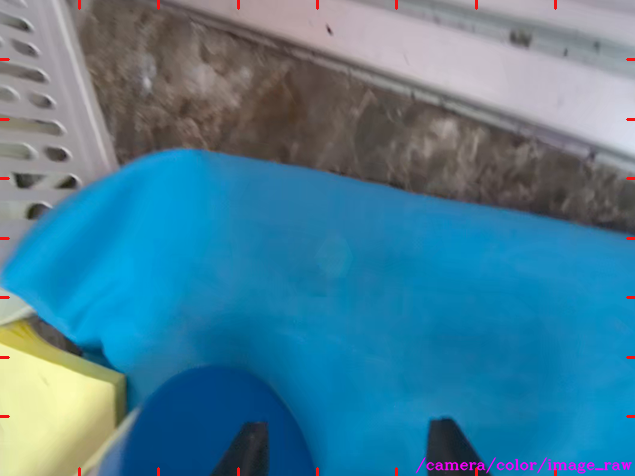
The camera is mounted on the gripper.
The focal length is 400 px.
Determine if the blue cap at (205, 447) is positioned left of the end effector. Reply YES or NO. YES.
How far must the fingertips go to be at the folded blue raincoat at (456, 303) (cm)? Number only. 5.2
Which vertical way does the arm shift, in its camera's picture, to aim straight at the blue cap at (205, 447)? down
